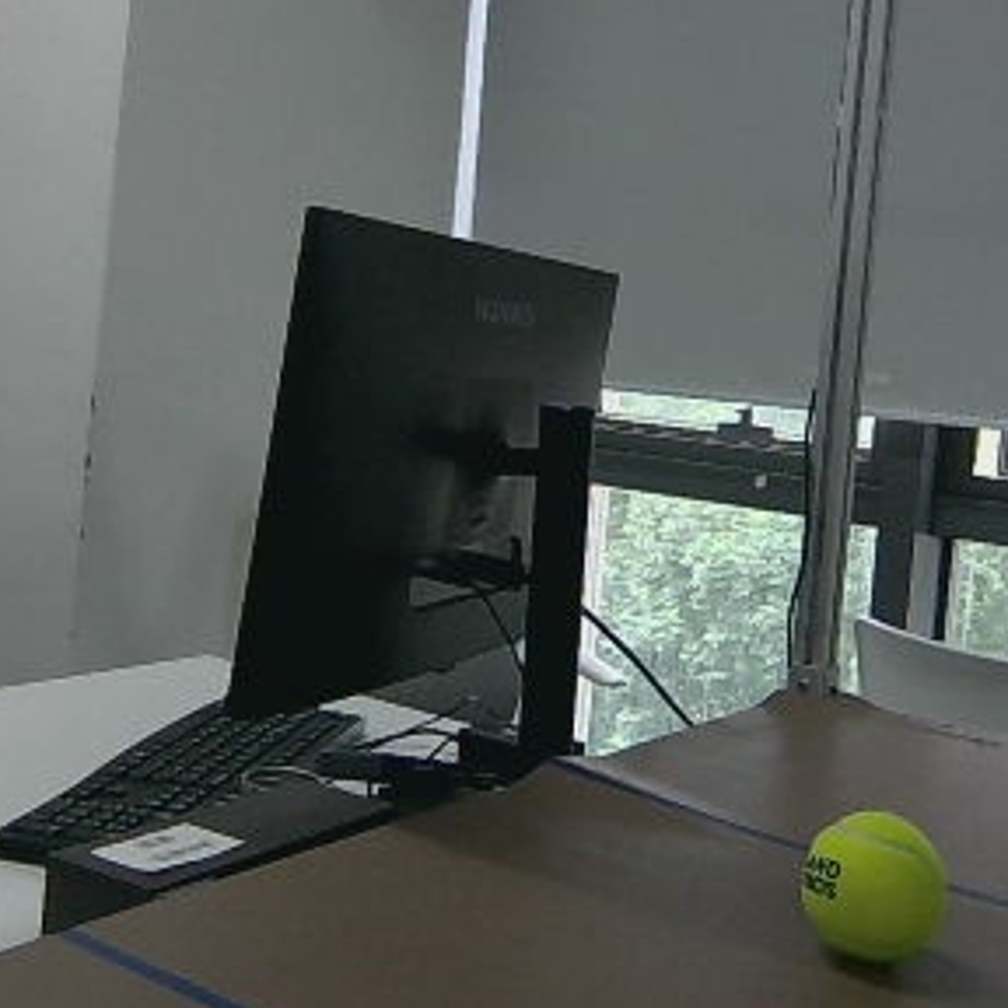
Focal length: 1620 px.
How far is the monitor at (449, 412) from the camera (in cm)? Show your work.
True size ≈ 31.4 cm
Opposite edges: (406, 679), (477, 244)
Size in the image = √((477 - 406)² + (679 - 244)²) = 441 px
Distance from the camera = focal length · true size / size in the image = 1620 · 31.4 / 441 = 115.3 cm
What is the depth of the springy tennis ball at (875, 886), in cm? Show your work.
True size ≈ 6.6 cm
Opposite edges: (875, 813), (875, 960)
Size in the image = 960 - 813 = 147 px
Distance from the camera = focal length · true size / size in the image = 1620 · 6.6 / 147 = 72.7 cm
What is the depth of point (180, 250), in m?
2.439
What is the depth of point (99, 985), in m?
0.665
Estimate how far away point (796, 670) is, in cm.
135.1
